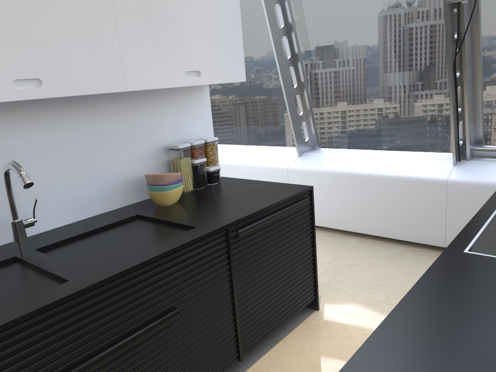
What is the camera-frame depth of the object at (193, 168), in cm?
285.0
